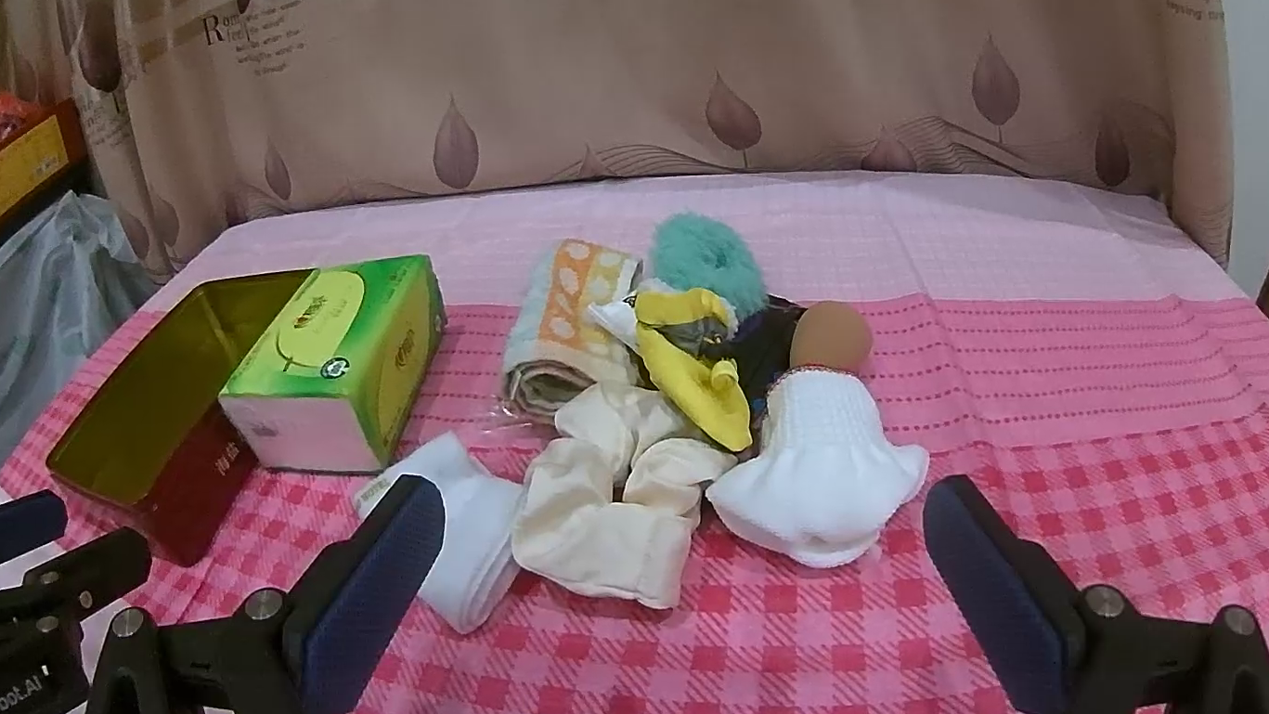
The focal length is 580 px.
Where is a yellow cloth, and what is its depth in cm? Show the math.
Location: (705, 390)
Edges: (652, 379), (734, 362)
Size in pixels = sqrt((734 - 652)^2 + (379 - 362)^2) = 84 px
Actual size ≈ 3.5 cm
Depth = focal length * actual size / size in pixels = 580 * 3.5 / 84 = 24.2 cm
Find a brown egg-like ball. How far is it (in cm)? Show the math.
Location: (835, 335)
Edges: (794, 333), (872, 338)
Size in pixels = sqrt((872 - 794)^2 + (338 - 333)^2) = 78 px
Actual size ≈ 4.1 cm
Depth = focal length * actual size / size in pixels = 580 * 4.1 / 78 = 30.5 cm
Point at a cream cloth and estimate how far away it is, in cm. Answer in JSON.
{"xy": [576, 537], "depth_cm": 18.6}
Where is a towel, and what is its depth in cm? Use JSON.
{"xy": [556, 352], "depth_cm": 24.7}
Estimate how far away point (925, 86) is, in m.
0.45
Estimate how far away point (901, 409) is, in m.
0.27
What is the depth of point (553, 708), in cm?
16.4
